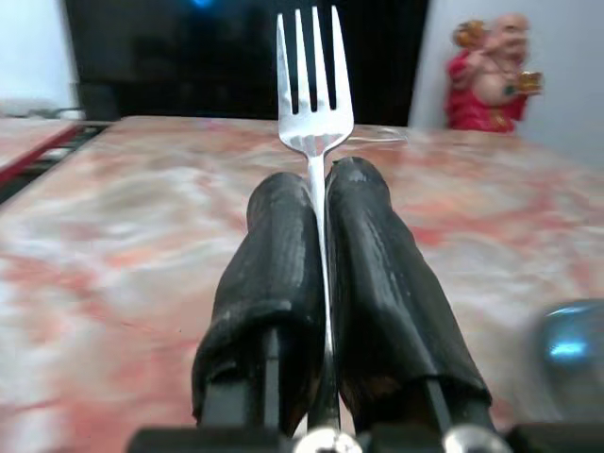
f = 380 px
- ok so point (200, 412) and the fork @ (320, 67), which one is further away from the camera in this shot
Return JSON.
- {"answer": "fork @ (320, 67)"}
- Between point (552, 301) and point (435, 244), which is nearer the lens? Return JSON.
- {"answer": "point (552, 301)"}
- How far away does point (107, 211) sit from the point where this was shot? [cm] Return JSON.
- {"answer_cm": 39.7}
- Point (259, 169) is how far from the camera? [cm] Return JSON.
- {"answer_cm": 54.6}
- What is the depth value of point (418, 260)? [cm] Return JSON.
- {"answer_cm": 7.1}
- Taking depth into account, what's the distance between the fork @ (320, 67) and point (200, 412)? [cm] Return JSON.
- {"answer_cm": 10.3}
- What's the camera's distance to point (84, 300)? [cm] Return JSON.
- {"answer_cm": 26.7}
